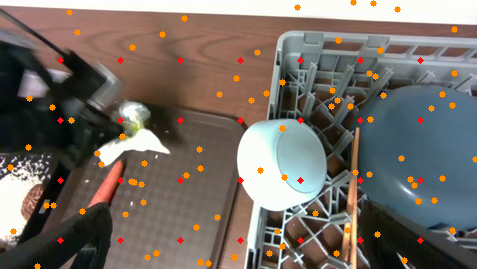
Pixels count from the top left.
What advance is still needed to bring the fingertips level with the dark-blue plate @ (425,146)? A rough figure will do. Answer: 190 mm
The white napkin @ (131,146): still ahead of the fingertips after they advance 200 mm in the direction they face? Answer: yes
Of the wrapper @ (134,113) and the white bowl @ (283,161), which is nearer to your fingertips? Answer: the white bowl
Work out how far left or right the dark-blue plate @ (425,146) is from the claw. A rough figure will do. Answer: 230 mm to the right
